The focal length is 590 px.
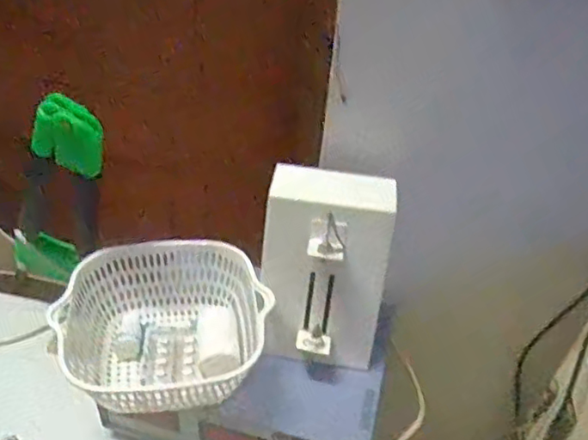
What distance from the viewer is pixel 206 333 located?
1.800ft

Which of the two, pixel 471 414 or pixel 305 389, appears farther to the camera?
pixel 471 414

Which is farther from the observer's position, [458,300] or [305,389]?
[458,300]

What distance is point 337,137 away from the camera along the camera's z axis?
0.528 m

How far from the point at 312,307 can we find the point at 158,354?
148mm

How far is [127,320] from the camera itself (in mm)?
570

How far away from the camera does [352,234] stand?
505mm

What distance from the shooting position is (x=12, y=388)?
0.627 m

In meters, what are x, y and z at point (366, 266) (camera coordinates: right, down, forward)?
(0.064, 0.041, 0.518)

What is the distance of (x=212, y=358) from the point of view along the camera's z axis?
52.6 cm

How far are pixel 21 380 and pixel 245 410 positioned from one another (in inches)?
10.91

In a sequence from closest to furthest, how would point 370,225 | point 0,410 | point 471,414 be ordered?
1. point 370,225
2. point 0,410
3. point 471,414

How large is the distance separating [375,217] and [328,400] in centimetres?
17.3

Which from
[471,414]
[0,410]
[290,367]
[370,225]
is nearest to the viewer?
[370,225]

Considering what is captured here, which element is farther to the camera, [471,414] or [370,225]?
[471,414]

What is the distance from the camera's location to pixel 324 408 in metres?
0.525

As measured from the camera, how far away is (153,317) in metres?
0.575

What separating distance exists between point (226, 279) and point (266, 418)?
139mm

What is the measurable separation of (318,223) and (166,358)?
0.616 ft

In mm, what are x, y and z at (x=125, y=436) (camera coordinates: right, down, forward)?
(-168, 216, 586)

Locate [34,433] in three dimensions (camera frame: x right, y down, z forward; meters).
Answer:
(-0.258, 0.213, 0.586)

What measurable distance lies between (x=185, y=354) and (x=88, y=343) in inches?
3.69

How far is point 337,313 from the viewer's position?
0.540m
